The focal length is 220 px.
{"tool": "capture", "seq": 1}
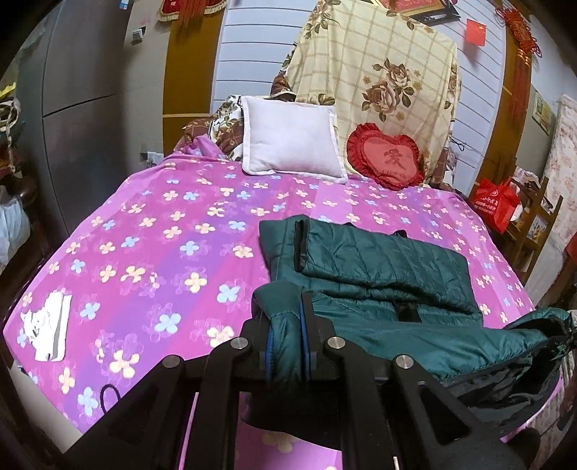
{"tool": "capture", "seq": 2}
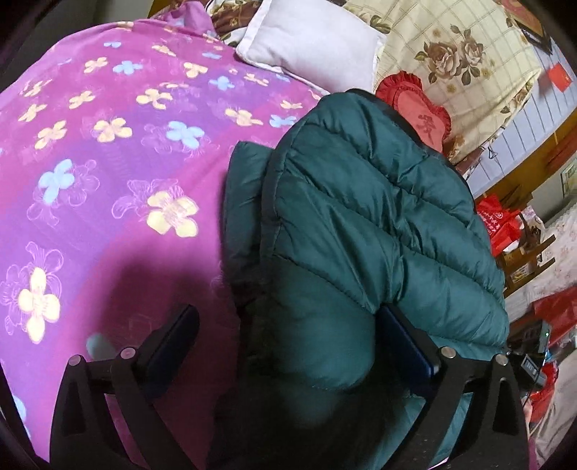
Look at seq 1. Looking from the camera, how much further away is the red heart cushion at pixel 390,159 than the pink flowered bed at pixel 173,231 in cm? 53.9
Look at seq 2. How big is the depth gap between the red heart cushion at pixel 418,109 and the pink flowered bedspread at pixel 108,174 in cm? 53.3
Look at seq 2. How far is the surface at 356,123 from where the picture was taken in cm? 10.6
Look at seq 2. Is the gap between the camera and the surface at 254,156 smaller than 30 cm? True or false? True.
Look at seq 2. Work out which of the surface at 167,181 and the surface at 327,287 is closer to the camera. surface at 327,287
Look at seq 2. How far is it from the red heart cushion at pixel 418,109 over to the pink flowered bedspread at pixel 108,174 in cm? 96.2
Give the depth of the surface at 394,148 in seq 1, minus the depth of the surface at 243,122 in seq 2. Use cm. 76.6
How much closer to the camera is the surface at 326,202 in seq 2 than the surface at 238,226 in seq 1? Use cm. 39.3
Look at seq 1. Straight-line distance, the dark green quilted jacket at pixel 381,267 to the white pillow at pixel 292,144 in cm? 61.2
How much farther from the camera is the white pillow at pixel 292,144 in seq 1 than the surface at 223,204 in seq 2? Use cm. 61.4
